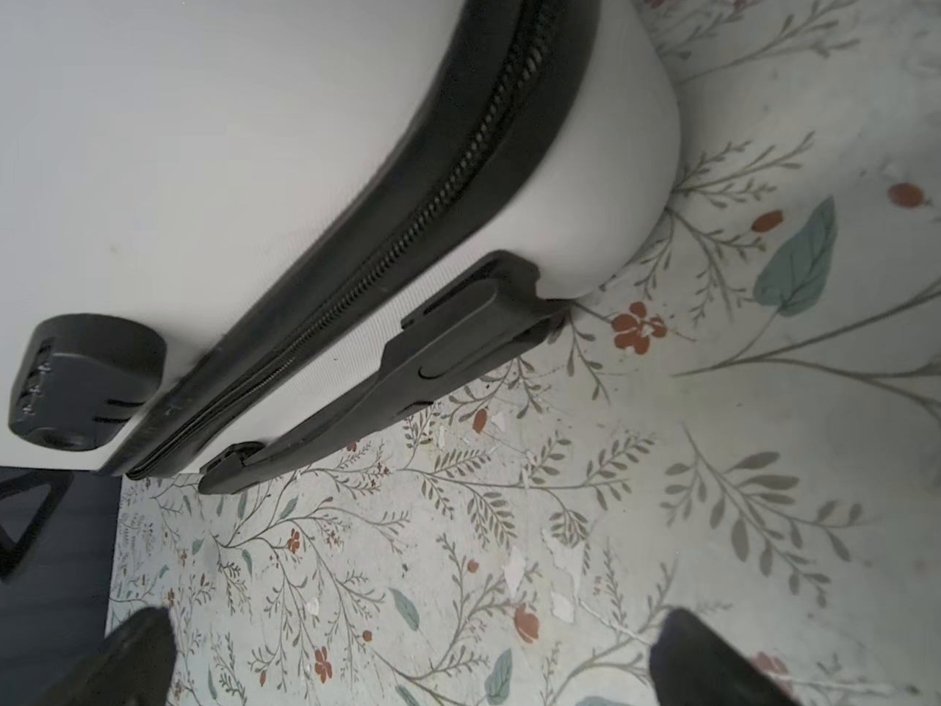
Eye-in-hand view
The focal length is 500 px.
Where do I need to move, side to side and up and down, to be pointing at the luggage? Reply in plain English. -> The planar move that aligns the end effector with the luggage is 0.036 m to the left and 0.072 m up.
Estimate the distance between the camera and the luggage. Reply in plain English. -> The distance between the lens and the luggage is 0.098 m.
